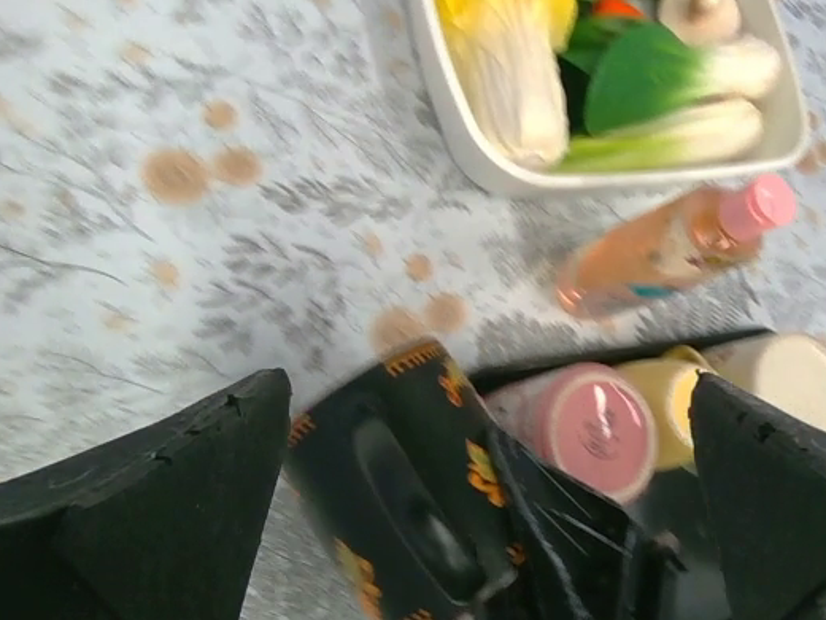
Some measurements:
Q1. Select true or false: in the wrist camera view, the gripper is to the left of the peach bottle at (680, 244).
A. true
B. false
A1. A. true

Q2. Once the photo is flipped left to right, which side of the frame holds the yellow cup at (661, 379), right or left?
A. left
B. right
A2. A. left

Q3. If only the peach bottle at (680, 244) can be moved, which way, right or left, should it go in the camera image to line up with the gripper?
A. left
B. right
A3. A. left

